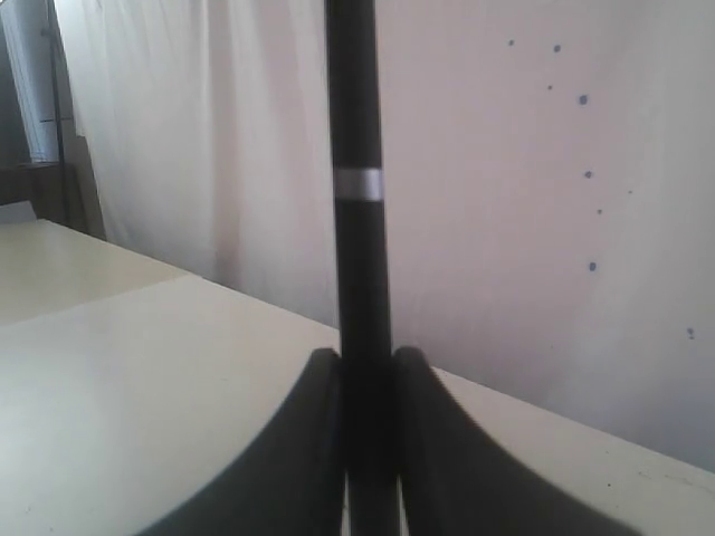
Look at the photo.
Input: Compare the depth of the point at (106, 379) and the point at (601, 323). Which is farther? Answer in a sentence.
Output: Of the point at (106, 379) and the point at (601, 323), the one sitting further away is the point at (106, 379).
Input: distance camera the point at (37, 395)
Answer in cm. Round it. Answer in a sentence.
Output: The point at (37, 395) appears at a camera distance of 73 cm.
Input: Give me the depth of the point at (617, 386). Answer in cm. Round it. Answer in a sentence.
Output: In this image, the depth of the point at (617, 386) is roughly 63 cm.
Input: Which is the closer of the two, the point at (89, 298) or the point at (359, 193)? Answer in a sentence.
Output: Of the point at (89, 298) and the point at (359, 193), nearest the camera position is the point at (359, 193).
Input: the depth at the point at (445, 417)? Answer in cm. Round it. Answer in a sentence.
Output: In camera coordinates, the point at (445, 417) has a depth of 9 cm.
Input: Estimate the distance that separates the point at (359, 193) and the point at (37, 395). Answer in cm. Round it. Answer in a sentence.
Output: The Euclidean distance from the point at (359, 193) to the point at (37, 395) measures 78 cm.
